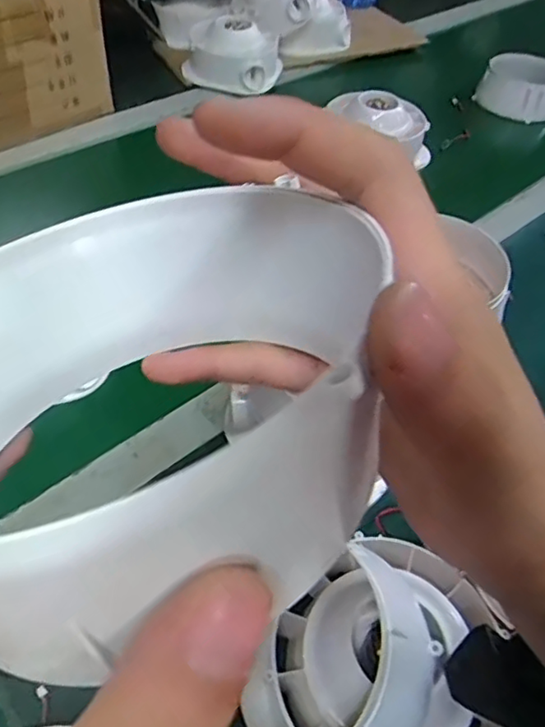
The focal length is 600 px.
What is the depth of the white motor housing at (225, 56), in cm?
87.9
